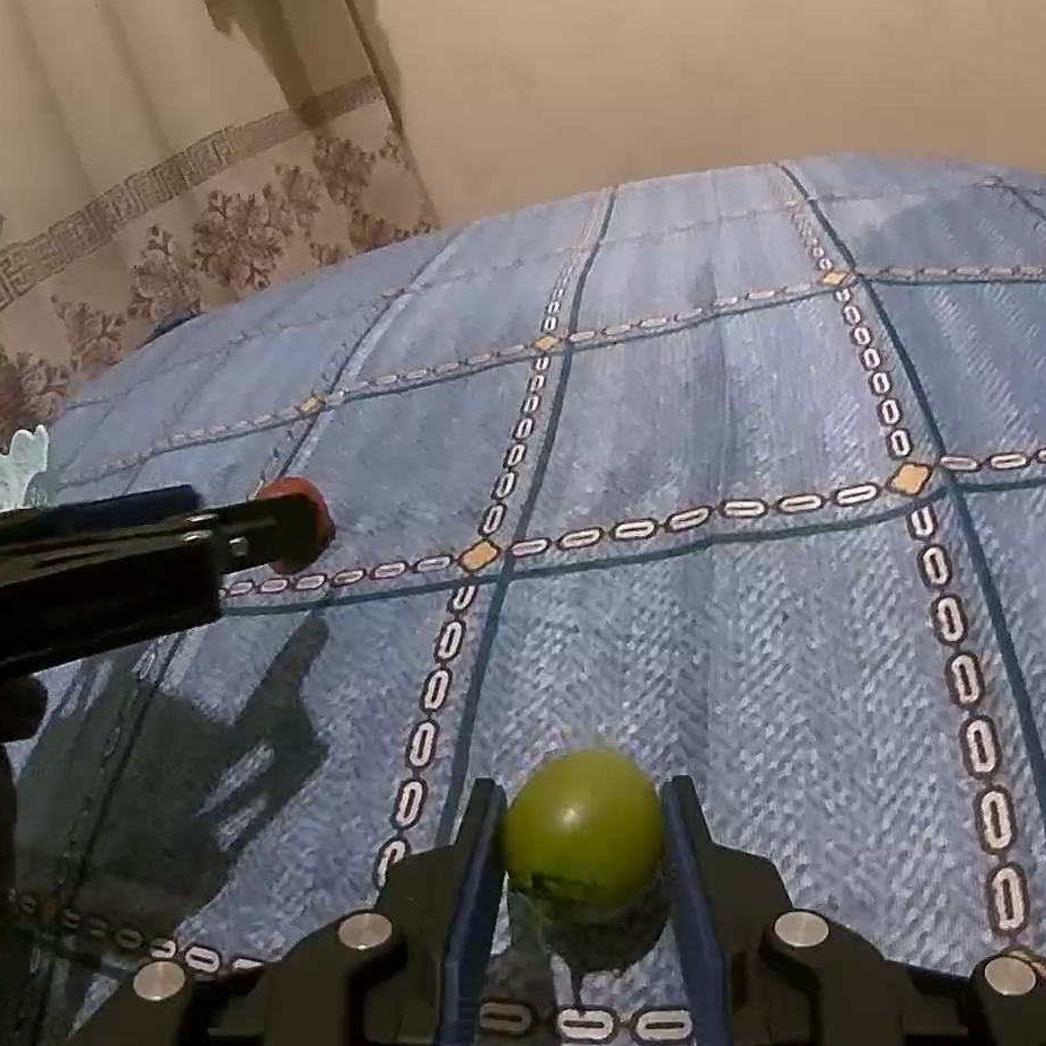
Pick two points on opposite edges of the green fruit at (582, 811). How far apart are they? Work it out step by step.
Actual span ≈ 2.8 cm
Edge pixels: (582, 750), (582, 921)
Span in pixels = 921 − 750 = 171 px
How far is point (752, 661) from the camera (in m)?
0.15
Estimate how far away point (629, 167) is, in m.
0.96
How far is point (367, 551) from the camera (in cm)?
22.6
